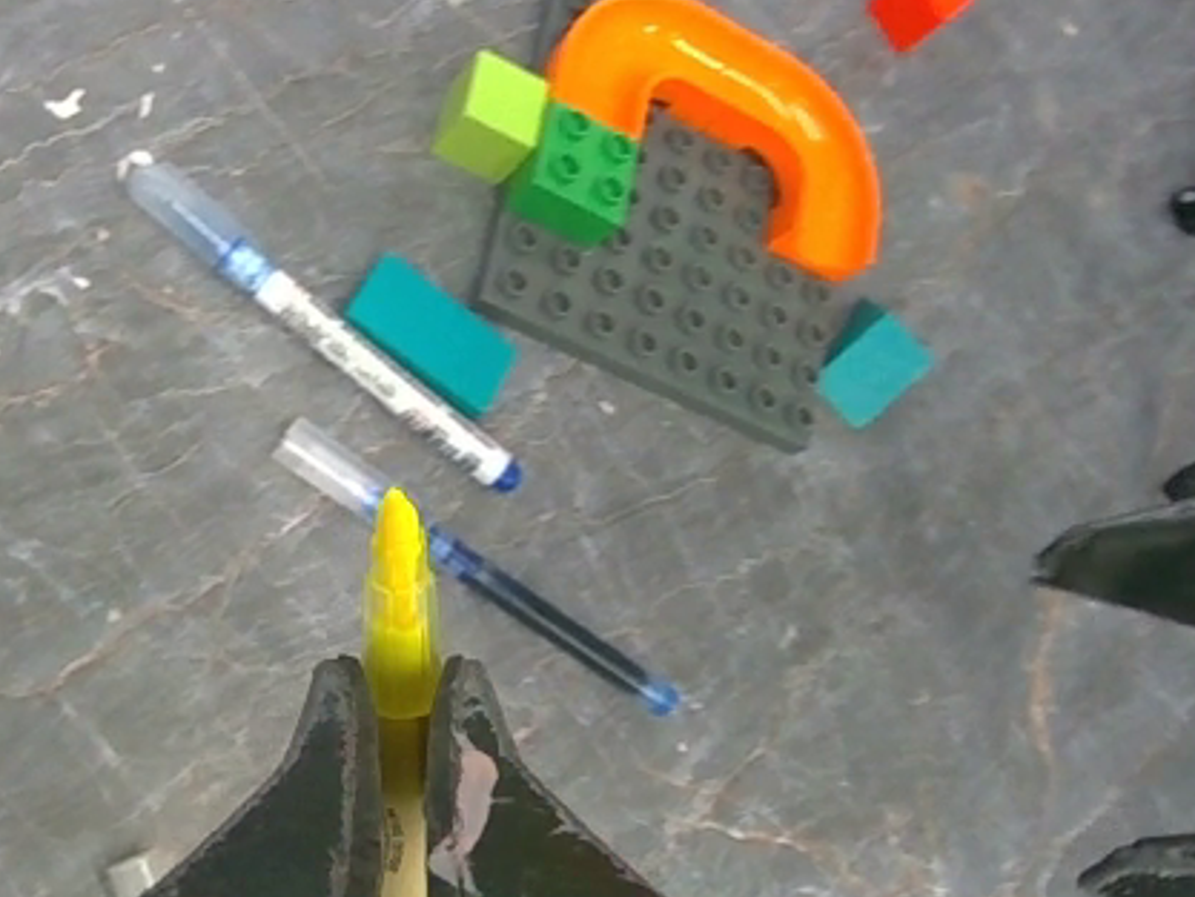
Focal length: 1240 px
**From the camera's view, which side of the grey studded baseplate located at [672, 305] should I push, left or right, to slide it away from the blue pen located at [310, 454]?**
left

**Would a student be correct in claiming the camera is closer to the yellow pen located at [402, 631] than to the green brick located at [485, 133]?**
yes

**If the picture loses rows of pixels from its top, does the blue pen located at [310, 454] outlast the yellow pen located at [402, 631]?**
no

**If you cut the picture in two and binned the half without the yellow pen located at [402, 631], which half, left or right, did you bin?**
right

**If the green brick located at [485, 133] and the grey studded baseplate located at [672, 305] traded places, would the grey studded baseplate located at [672, 305] then be on the left or right of the green brick located at [485, 133] in the photo?**
left

